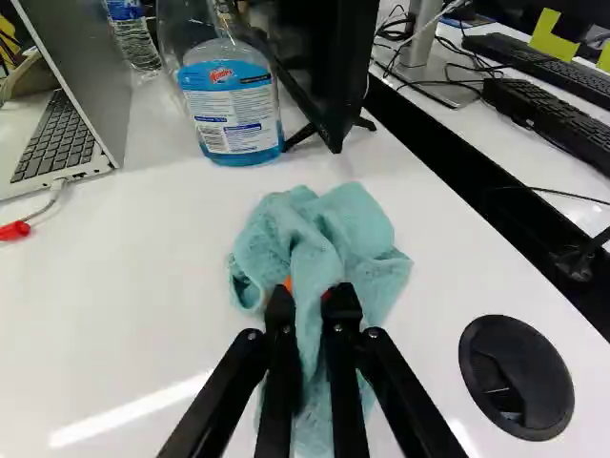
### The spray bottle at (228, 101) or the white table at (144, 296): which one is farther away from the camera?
the spray bottle

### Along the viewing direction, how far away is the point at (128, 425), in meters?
0.155 metres

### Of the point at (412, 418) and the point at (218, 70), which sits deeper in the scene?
the point at (218, 70)

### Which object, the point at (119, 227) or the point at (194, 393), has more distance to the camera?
the point at (119, 227)

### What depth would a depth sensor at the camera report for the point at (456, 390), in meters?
0.170 metres

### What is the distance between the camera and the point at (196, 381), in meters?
0.171 metres

